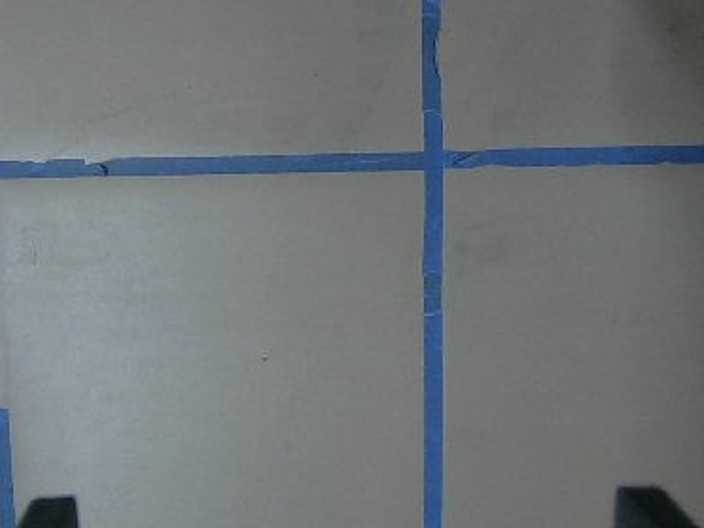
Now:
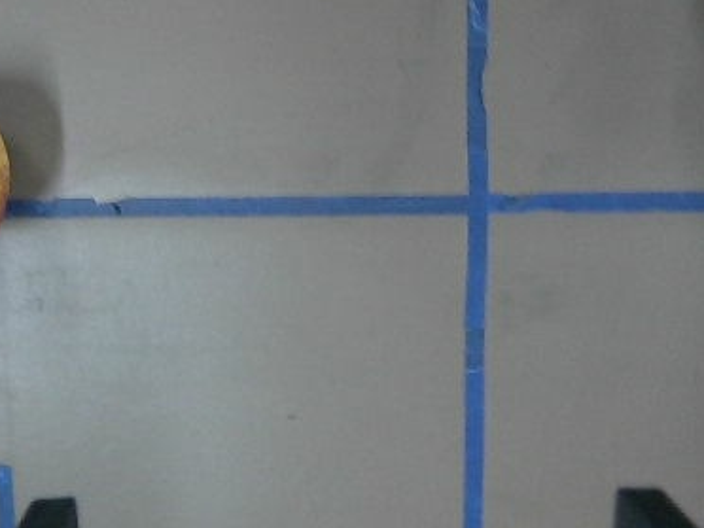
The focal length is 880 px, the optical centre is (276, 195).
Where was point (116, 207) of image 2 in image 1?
[103, 166]
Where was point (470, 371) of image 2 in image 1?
[429, 315]
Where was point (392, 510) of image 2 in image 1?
[360, 445]
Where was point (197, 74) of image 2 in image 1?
[177, 44]
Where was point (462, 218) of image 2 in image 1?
[420, 173]
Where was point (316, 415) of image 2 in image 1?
[289, 358]
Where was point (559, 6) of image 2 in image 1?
out of view
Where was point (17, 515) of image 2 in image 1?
[15, 455]
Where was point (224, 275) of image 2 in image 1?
[203, 229]
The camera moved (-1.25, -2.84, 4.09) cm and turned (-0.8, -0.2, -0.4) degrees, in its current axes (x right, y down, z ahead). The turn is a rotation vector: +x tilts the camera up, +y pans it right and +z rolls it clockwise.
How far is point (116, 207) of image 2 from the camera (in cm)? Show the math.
In image 1: (103, 166)
Lens distortion: small
Without the rotation = (103, 166) rotated by (0.8, 0.2, 0.4) degrees = (106, 153)
Shift in y = 153 − 207 = -54 px
Pixels from centre = 153 − 195 = -42 px
Depth = (focal length × move down − pixels from centre × move ahead) / shift = (880 × (-2.84) − (-42) × 4.09) / (-54) = (-2499.2 − (-171.78)) / (-54) = -2327.42 / (-54) = 43.1 cm
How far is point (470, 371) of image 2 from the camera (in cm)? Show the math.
In image 1: (429, 315)
Lens distortion: small
Without the rotation = (429, 315) rotated by (0.8, 0.2, 0.4) degrees = (431, 304)
Shift in y = 304 − 371 = -67 px
Pixels from centre = 304 − 195 = 109 px
Depth = (focal length × move down − pixels from centre × move ahead) / shift = (880 × (-2.84) − 109 × 4.09) / (-67) = (-2499.2 − 445.81) / (-67) = -2945.01 / (-67) = 44.0 cm
